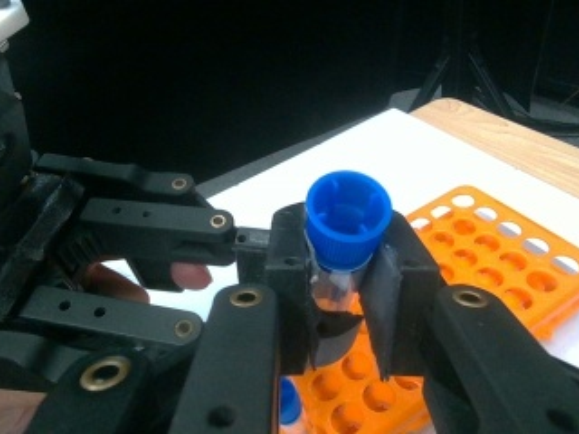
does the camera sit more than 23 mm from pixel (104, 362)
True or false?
true
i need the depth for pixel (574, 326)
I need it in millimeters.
It's roughly 278 mm from the lens.
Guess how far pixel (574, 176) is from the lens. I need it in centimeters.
41.1 cm from the camera.
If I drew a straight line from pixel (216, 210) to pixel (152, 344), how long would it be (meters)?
Roughly 0.046 m.
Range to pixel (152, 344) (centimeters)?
10.7 cm or so.
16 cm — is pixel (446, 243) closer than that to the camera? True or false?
false
